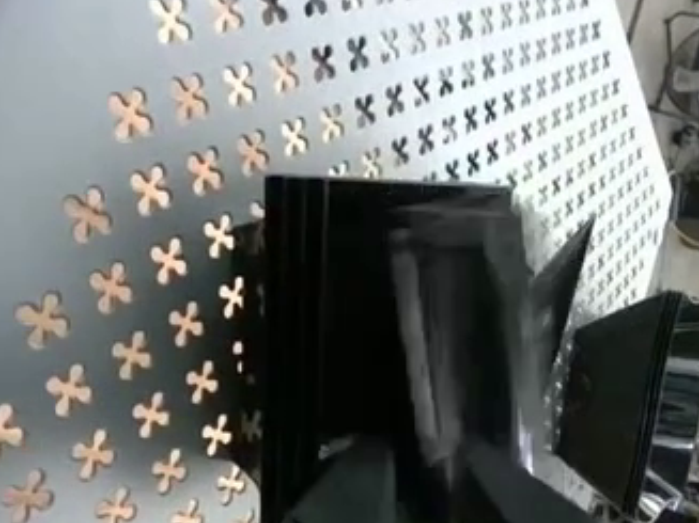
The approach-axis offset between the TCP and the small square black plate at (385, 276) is 0.5 inches.
